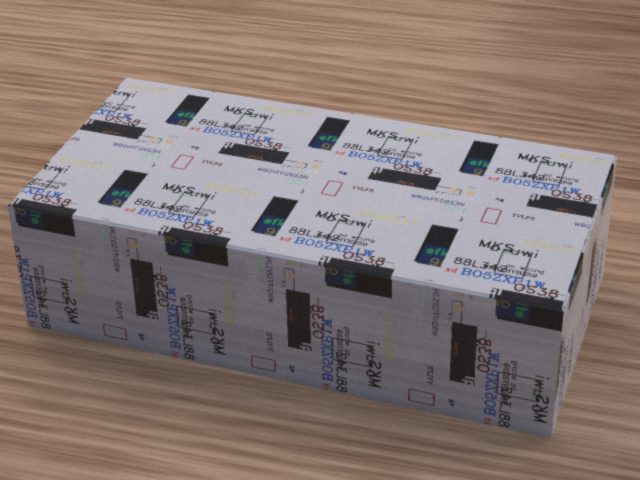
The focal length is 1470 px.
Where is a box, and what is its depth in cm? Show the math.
Position in the image: (322, 249)
Edge pixels: (32, 179), (595, 299)
Size in pixels = sqrt((595 - 32)**2 + (299 - 179)**2) = 576 px
Actual size ~ 18.7 cm
Depth = focal length * actual size / size in pixels = 1470 * 18.7 / 576 = 47.7 cm
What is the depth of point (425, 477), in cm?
42.9
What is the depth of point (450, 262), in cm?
43.2
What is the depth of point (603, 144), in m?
0.578
